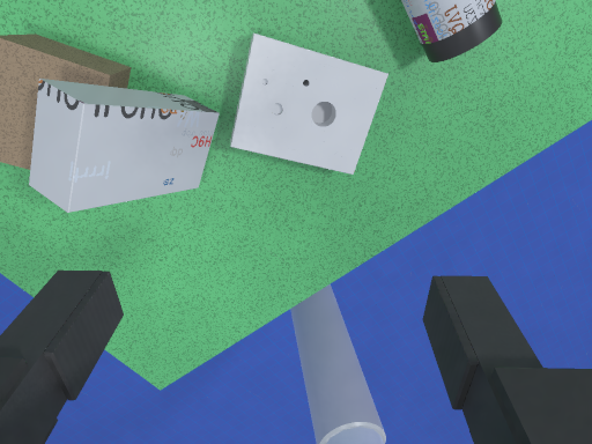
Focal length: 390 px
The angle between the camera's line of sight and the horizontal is 62°.
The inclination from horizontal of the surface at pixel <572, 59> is 0°.
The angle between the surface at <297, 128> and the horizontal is 0°.
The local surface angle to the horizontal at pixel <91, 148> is 53°.
